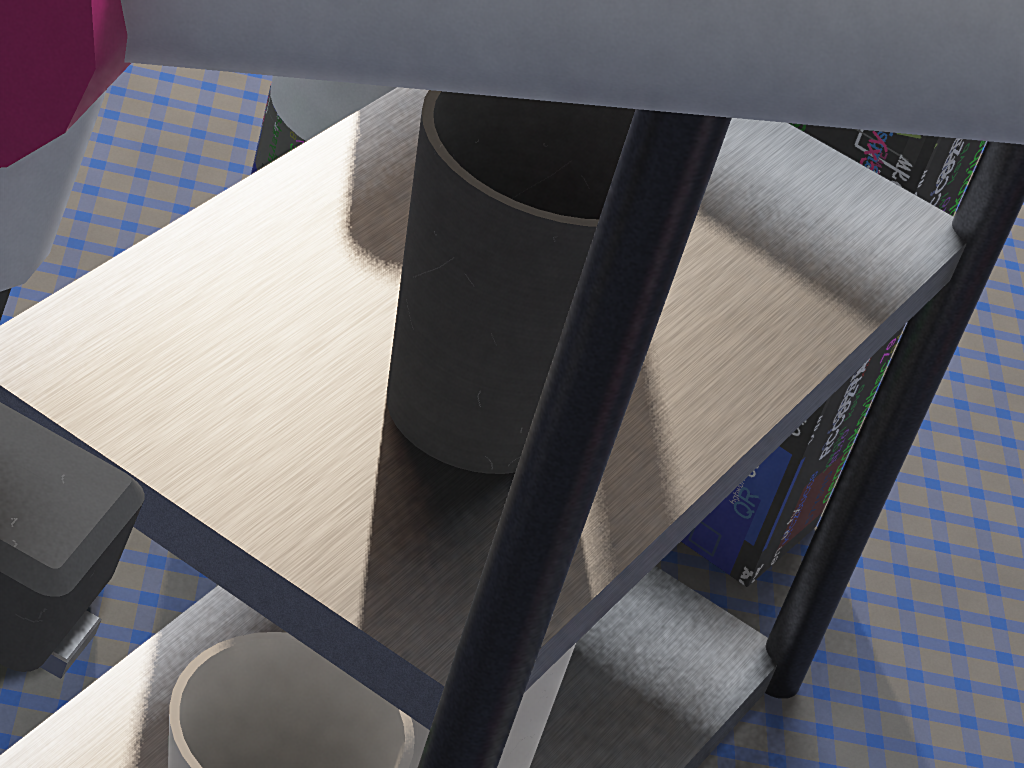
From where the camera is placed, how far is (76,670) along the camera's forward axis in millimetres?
896

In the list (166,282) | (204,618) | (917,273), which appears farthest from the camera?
(204,618)

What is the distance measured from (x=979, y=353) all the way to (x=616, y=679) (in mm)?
329

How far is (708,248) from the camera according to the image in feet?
2.610

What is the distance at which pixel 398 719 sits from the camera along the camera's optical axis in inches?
30.87

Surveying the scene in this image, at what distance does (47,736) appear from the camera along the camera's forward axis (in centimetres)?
84.8

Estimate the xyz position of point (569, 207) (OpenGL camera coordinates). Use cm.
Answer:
(1.6, 4.9, -69.3)

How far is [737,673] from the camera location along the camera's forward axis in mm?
953

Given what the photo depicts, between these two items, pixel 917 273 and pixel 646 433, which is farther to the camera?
pixel 917 273

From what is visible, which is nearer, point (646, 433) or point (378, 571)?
point (378, 571)

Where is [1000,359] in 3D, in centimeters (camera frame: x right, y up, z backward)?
(22.9, 1.1, -118.1)

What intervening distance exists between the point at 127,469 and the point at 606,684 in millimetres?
321

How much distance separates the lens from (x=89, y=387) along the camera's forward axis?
67.5cm

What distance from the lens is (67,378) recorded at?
67.6 cm

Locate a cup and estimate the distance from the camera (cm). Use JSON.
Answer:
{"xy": [493, 266], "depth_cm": 63.5}

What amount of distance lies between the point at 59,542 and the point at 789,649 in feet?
1.642

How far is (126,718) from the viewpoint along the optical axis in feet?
2.831
